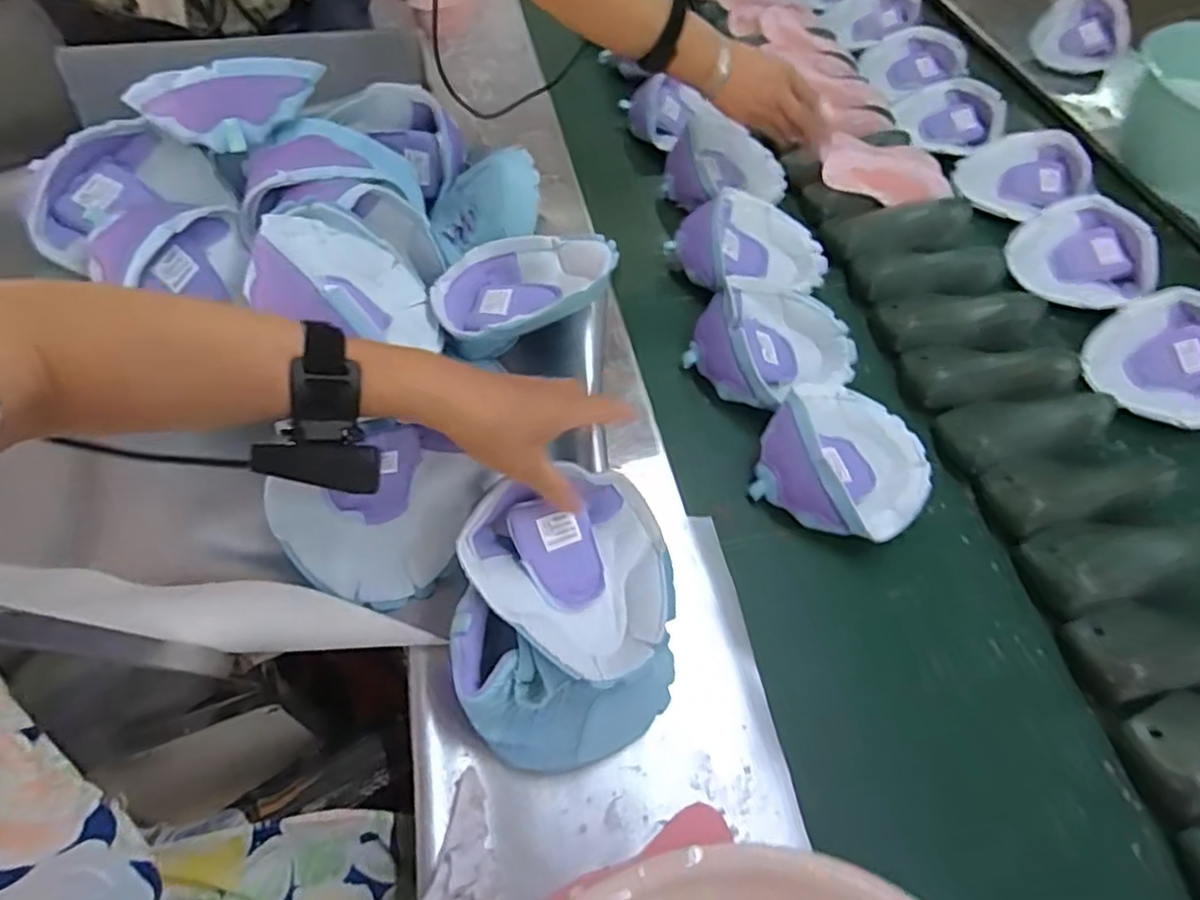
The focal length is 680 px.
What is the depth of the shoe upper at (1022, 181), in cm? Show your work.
Edge pixels: (966, 198), (1082, 147)
Real size ≈ 17.5 cm
Apparent size = sqrt((1082 - 966)^2 + (198 - 147)^2) = 127 px
Distance = focal length * real size / apparent size = 680 * 17.5 / 127 = 93.7 cm
